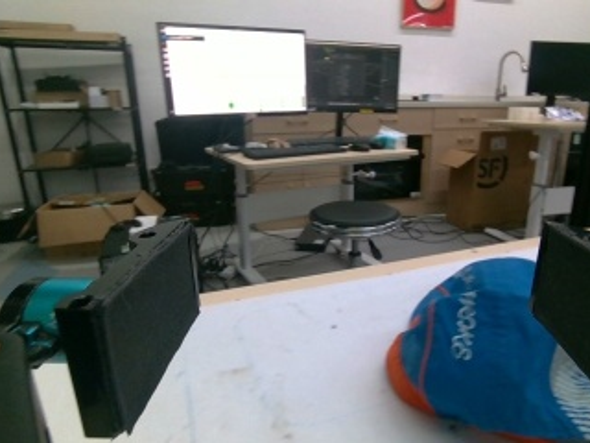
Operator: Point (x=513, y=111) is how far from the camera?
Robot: approx. 233.7 centimeters
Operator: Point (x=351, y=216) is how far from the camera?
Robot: approx. 131.9 centimeters
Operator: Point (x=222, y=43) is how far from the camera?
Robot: approx. 163.6 centimeters
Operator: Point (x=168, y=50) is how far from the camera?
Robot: approx. 157.5 centimeters
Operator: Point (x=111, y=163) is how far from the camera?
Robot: approx. 274.3 centimeters
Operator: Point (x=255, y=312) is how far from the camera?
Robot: approx. 43.1 centimeters
